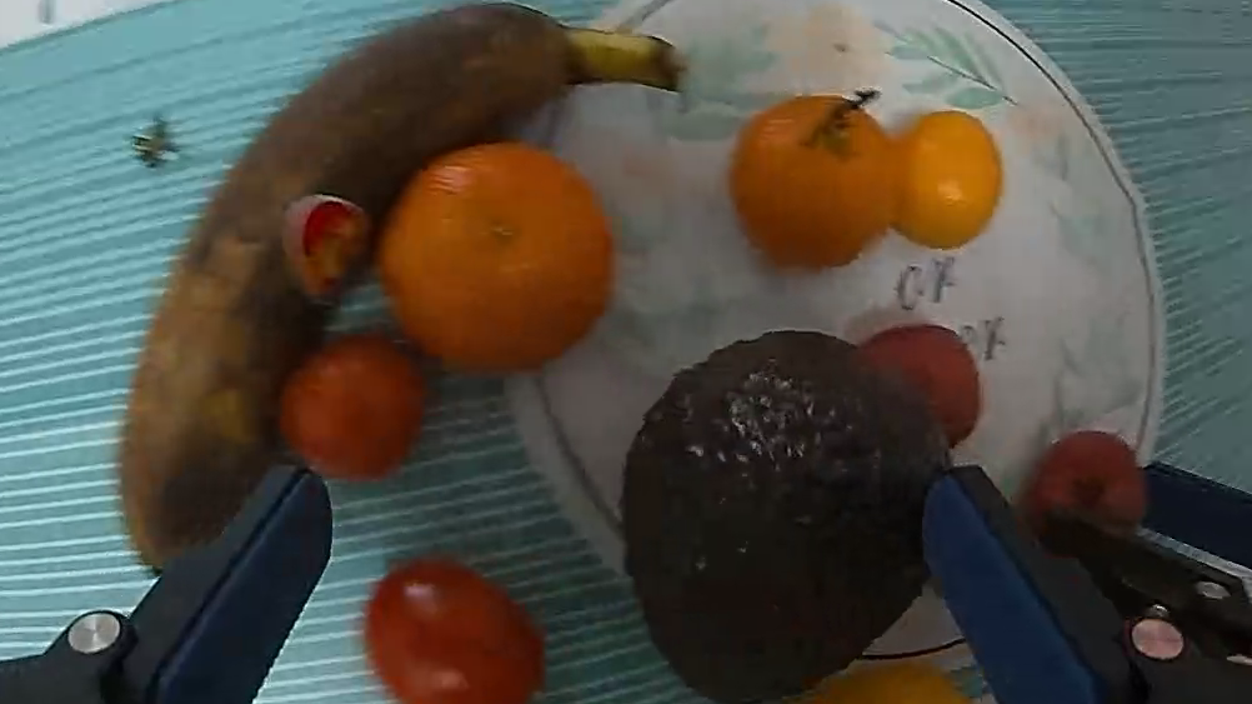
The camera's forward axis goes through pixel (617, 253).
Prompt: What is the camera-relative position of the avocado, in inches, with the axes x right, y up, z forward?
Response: (1.0, -1.3, 4.4)

